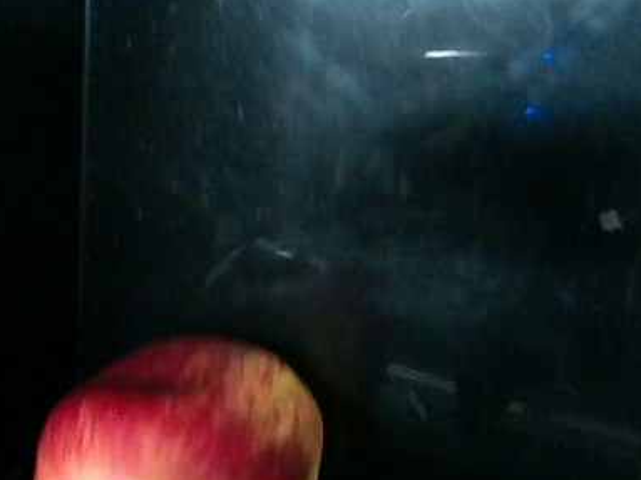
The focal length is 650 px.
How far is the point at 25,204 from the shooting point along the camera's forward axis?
16.6cm

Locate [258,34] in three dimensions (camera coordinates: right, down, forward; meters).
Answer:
(-0.015, -0.048, 0.156)

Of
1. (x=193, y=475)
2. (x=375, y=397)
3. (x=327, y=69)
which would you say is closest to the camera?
(x=193, y=475)

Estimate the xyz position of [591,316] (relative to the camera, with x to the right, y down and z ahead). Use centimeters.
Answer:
(6.1, 1.8, 15.1)

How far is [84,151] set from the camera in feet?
0.590

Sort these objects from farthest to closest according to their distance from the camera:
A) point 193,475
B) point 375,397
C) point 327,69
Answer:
point 375,397 > point 327,69 > point 193,475

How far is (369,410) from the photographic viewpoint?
176mm

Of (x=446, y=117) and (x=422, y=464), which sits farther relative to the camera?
(x=422, y=464)

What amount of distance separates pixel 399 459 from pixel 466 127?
0.090m

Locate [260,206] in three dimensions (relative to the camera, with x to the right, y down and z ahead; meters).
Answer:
(-0.016, -0.008, 0.169)

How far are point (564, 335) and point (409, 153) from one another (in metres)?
0.055

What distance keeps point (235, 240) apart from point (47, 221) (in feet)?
0.173

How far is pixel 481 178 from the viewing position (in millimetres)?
150

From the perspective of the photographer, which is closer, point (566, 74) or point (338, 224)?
point (566, 74)

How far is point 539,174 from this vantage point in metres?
0.146

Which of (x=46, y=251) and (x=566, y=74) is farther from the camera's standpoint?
(x=46, y=251)

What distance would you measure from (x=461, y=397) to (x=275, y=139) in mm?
80

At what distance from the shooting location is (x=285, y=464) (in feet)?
0.476

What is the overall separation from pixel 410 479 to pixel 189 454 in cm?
7.2

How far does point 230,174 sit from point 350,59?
42 millimetres

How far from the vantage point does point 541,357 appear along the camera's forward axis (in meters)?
0.157

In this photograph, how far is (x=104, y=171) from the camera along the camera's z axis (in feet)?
0.592

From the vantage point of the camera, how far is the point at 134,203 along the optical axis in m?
0.180
